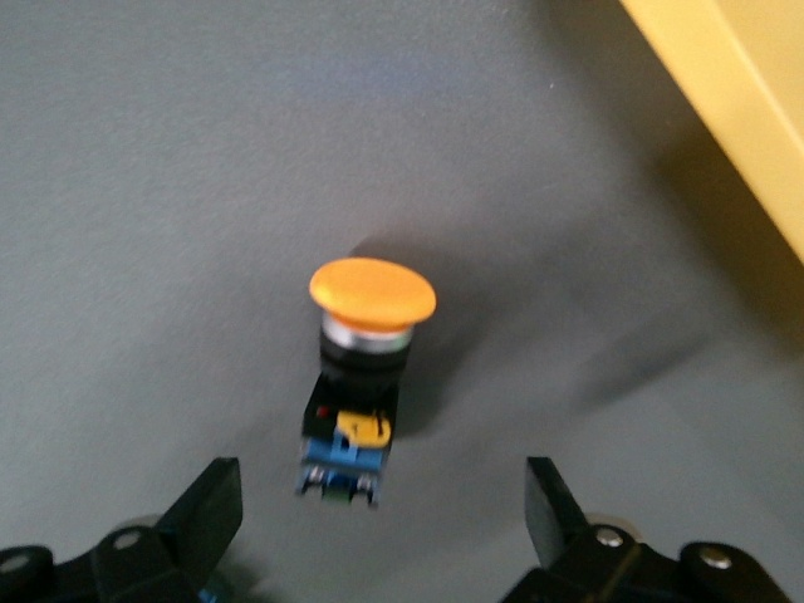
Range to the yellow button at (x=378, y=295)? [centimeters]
14.4 centimeters
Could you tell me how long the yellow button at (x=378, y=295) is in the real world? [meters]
0.039 meters
